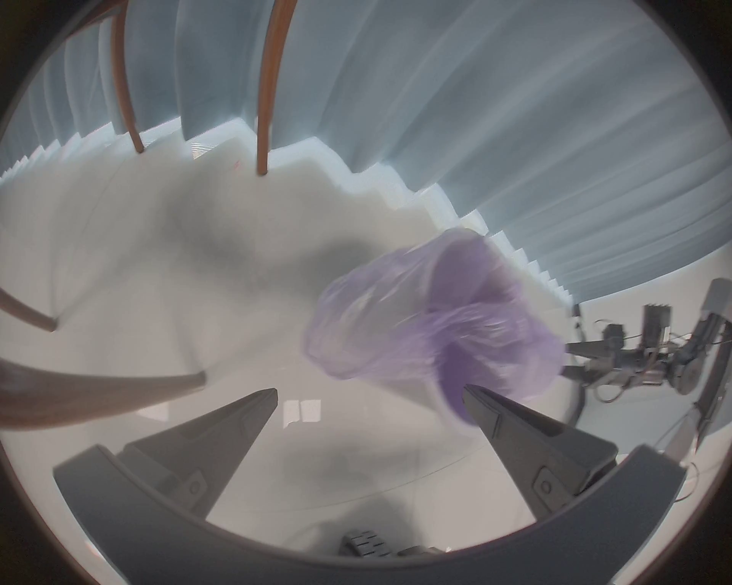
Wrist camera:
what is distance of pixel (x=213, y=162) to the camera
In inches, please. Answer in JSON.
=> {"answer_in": 12.1}
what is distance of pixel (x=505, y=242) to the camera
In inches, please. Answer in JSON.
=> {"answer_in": 29.6}
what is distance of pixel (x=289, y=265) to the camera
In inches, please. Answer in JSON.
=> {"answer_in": 13.8}
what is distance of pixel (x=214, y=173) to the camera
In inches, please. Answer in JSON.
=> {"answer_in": 12.1}
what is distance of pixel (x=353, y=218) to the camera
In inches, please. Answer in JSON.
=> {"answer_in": 17.3}
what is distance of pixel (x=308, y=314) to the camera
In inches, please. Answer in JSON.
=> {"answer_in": 13.6}
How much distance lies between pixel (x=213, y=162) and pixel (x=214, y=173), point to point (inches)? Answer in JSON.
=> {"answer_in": 1.3}
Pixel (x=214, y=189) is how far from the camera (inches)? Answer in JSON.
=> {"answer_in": 12.0}
